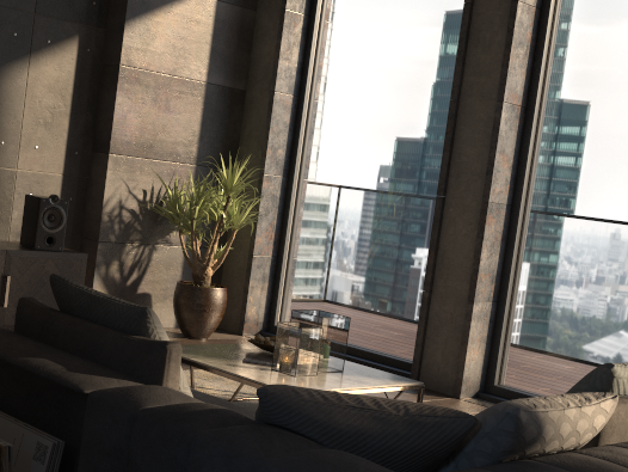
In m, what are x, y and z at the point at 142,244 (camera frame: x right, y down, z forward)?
(-1.21, 0.06, 7.38)

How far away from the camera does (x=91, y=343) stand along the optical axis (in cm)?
304

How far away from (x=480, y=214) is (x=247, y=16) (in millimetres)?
2515

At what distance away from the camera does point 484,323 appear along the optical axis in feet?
21.6

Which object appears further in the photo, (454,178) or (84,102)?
(84,102)

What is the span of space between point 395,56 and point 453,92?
2.71 ft

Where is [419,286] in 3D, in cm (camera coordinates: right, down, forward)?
(70, 33, 710)

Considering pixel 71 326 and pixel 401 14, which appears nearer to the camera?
pixel 71 326

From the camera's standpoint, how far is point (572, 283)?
6.37 meters

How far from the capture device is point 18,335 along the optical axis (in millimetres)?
3280

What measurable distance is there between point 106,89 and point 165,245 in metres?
1.21

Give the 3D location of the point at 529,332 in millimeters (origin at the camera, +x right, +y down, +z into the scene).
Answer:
(1299, 587, 6537)

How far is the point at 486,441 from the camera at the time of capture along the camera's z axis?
2519 mm

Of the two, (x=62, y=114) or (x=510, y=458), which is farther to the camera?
(x=62, y=114)

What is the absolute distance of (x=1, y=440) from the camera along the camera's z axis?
9.38ft

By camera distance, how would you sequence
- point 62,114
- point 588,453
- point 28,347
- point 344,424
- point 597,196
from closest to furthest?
point 344,424, point 588,453, point 28,347, point 597,196, point 62,114

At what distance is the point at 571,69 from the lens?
645 centimetres

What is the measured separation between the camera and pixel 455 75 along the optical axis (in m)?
6.64

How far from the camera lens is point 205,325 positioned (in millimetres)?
7236

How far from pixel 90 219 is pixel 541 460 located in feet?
16.6

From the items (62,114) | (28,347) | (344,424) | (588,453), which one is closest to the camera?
(344,424)

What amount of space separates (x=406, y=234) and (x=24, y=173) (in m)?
2.58

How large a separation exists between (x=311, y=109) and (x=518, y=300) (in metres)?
2.21
